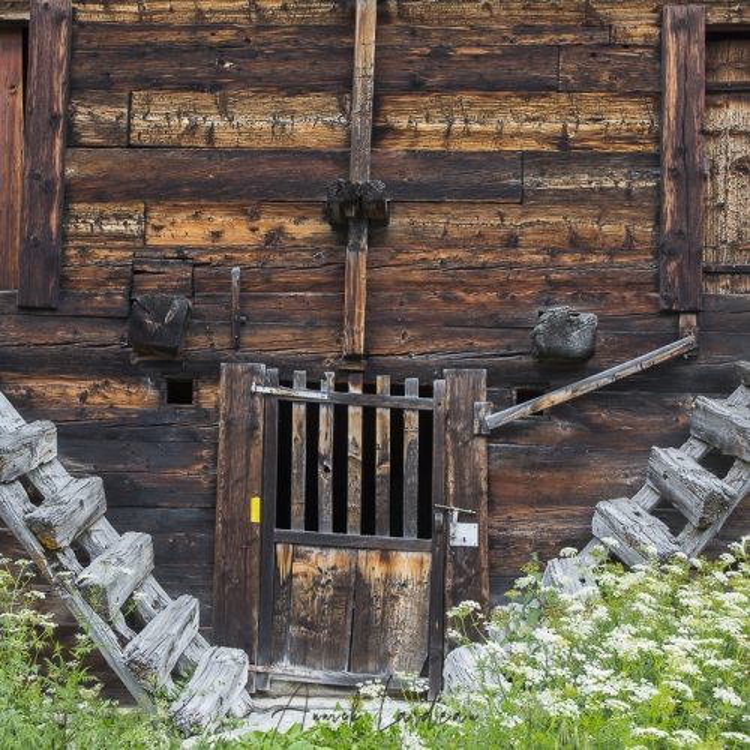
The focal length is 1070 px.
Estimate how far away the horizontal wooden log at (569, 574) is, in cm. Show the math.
Edge pixels: (542, 584), (596, 584)
Physical size ≈ 31.5 cm
Apparent size = 596 − 542 = 54 px
Depth = focal length × physical size ÷ apparent size = 1070 × 31.5 ÷ 54 = 624.2 cm
